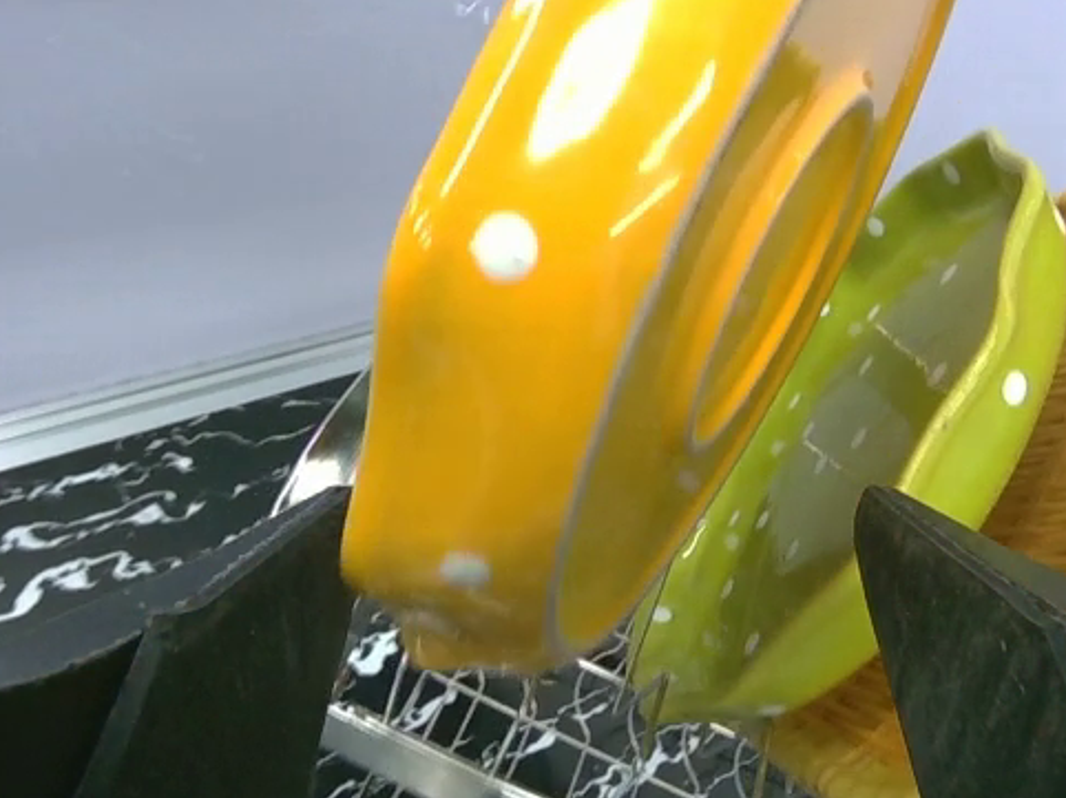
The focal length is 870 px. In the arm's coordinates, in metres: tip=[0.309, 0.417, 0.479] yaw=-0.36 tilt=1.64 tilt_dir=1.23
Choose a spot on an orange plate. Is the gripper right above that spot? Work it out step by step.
Orange plate: pixel (649, 182)
Spot straight below the gripper: (606, 508)
Gap right in the picture ≈ -0.015 m (measured in the arm's xy plane; from this camera angle, the point appears right of the landing spot)
Gap up in the picture ≈ -0.012 m (measured in the arm's xy plane; from this camera angle, the point appears above the landing spot)
Picture right, in the arm's axes = (cos(yaw), sin(yaw)) = (cos(-0.36), sin(-0.36)) = (0.936, -0.352)
Picture up, in the arm's axes = (-sin(yaw), cos(yaw)) = (0.352, 0.936)
Move = gap right · picture right + gap up · picture up = -0.015 · (0.936, -0.352) + (-0.012) · (0.352, 0.936) = (-0.018, -0.006) m
Goal = tip + move = (0.309, 0.417) + (-0.018, -0.006) = (0.291, 0.411) m
Distance to move = √((-0.018)² + (-0.006)²) = 0.019 m
Lined up (within 0.02 m)? 0.019 < 0.02, so yes
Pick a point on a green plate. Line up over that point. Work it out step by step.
Green plate: pixel (914, 387)
Spot straight below the gripper: (606, 508)
Gap right in the picture ≈ 0.090 m
Gap up in the picture ≈ 0.071 m
Picture right, in the arm's axes = (cos(yaw), sin(yaw)) = (cos(-0.36), sin(-0.36)) = (0.936, -0.352)
Picture up, in the arm's axes = (-sin(yaw), cos(yaw)) = (0.352, 0.936)
Move = gap right · picture right + gap up · picture up = 0.090 · (0.936, -0.352) + 0.071 · (0.352, 0.936) = (0.109, 0.035) m
Goal = tip + move = (0.309, 0.417) + (0.109, 0.035) = (0.418, 0.452) m
Distance to move = √(0.109² + 0.035²) = 0.114 m
Lined up before the move (within 0.02 m)? 0.114 ≥ 0.02, so no
